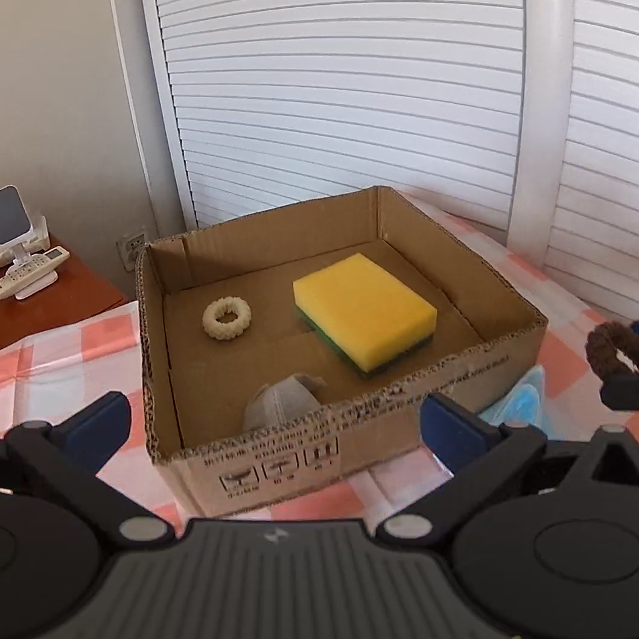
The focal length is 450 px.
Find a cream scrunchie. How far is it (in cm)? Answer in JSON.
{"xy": [215, 327], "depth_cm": 36.9}
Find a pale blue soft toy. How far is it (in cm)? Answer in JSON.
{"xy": [523, 403], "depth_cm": 24.6}
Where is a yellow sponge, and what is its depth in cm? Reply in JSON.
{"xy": [362, 308], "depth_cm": 33.1}
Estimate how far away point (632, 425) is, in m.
0.25
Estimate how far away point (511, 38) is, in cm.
38.2
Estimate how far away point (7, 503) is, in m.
0.06
